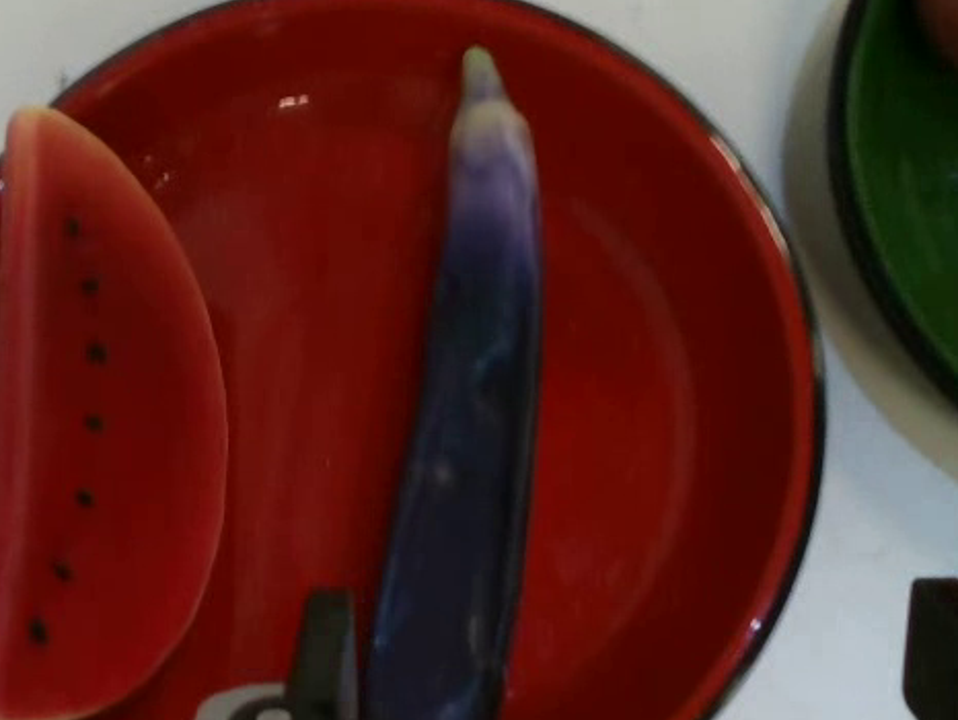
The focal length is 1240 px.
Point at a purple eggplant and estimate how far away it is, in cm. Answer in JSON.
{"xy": [467, 447], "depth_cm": 31.5}
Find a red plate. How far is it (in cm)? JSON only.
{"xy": [662, 367], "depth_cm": 34.6}
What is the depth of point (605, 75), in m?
0.338
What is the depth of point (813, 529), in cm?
33.2
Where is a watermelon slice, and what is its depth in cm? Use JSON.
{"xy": [97, 447], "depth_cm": 30.2}
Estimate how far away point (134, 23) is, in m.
0.402
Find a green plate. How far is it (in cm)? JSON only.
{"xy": [950, 262], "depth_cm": 33.5}
